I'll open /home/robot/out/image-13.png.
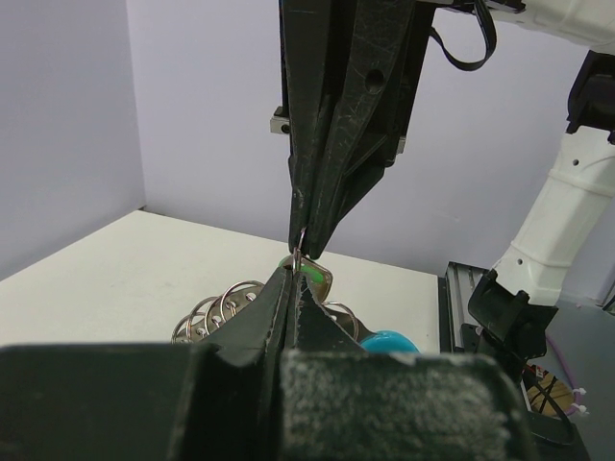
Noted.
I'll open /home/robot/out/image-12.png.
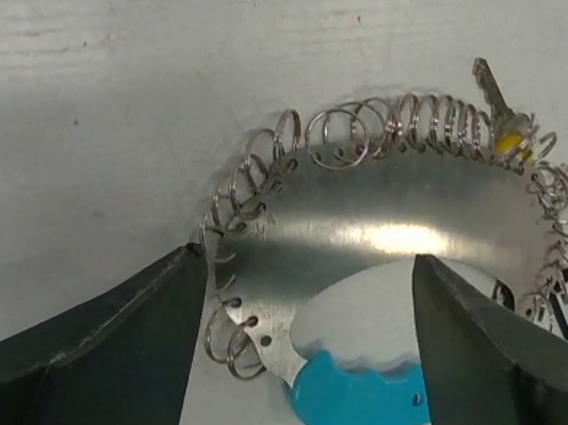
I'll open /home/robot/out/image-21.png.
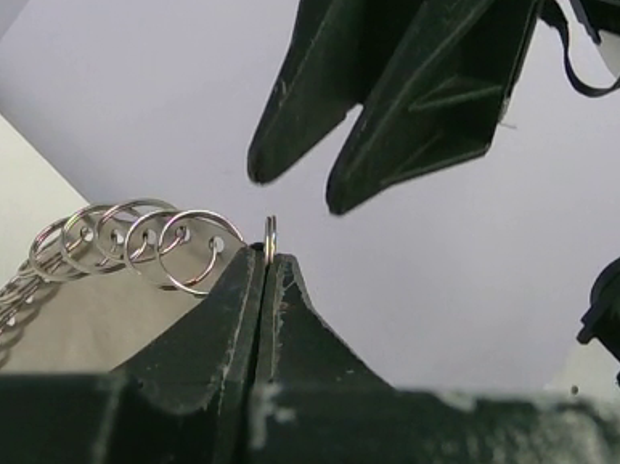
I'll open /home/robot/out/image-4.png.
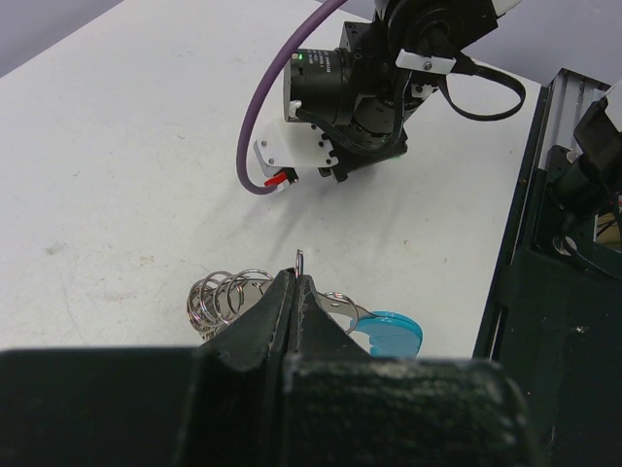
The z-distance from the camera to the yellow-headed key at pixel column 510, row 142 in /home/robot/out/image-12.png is 24.9 cm.
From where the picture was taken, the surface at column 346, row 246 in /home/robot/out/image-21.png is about 80.1 cm away.
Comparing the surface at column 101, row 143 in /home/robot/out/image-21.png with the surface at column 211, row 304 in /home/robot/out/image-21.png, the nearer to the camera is the surface at column 211, row 304 in /home/robot/out/image-21.png.
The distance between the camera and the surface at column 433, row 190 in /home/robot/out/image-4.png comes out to 49.8 cm.
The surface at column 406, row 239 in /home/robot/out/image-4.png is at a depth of 45.4 cm.
